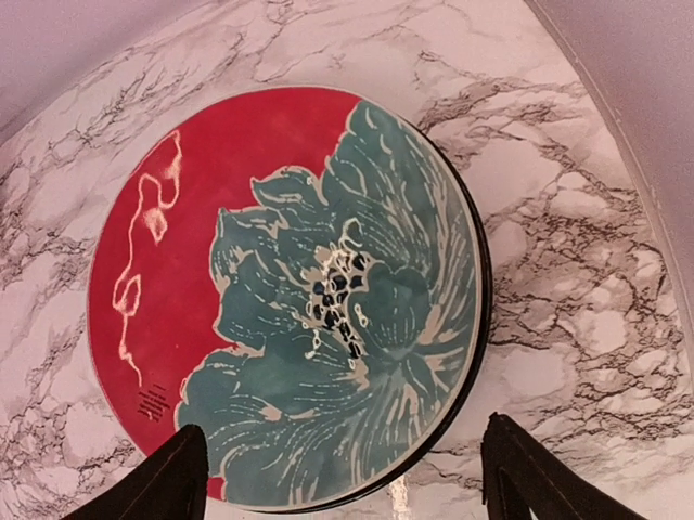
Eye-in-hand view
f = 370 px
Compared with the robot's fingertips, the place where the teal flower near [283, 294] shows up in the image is higher.
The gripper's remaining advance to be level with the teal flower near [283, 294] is 8.9 cm.
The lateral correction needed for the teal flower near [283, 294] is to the left.
